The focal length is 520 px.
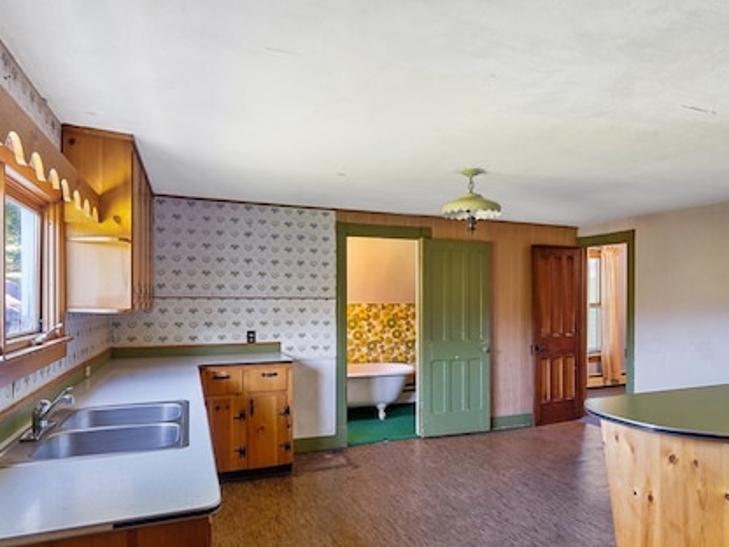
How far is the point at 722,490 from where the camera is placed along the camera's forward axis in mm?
1414

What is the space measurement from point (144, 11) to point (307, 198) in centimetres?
289

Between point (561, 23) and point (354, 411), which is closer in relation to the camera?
point (561, 23)

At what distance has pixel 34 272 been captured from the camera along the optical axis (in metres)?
2.52

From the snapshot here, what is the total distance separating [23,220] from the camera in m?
2.42

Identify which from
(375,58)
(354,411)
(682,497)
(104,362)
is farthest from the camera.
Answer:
(354,411)

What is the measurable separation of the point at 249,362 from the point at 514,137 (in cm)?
263

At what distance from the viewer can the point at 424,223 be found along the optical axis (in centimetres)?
524

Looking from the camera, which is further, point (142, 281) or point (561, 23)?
point (142, 281)

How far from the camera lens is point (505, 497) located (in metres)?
3.46

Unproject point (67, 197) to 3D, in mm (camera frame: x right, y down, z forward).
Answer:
(-1135, -286, 2155)

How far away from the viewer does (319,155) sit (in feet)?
10.4

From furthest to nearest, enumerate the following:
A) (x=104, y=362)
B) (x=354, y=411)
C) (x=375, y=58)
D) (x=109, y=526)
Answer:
1. (x=354, y=411)
2. (x=104, y=362)
3. (x=375, y=58)
4. (x=109, y=526)

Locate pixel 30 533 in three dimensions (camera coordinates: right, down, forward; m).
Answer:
(-0.71, 0.56, 1.15)

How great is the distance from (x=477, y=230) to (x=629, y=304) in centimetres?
174

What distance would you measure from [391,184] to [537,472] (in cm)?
253

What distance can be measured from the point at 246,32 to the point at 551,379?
4943 millimetres

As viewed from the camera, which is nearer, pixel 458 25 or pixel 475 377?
pixel 458 25

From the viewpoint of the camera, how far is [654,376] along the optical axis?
4.79 meters

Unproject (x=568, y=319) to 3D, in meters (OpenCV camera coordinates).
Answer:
(2.33, 0.53, 5.67)

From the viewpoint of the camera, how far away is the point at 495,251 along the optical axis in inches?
217

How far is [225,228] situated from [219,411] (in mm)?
1620

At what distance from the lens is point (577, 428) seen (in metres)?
5.25
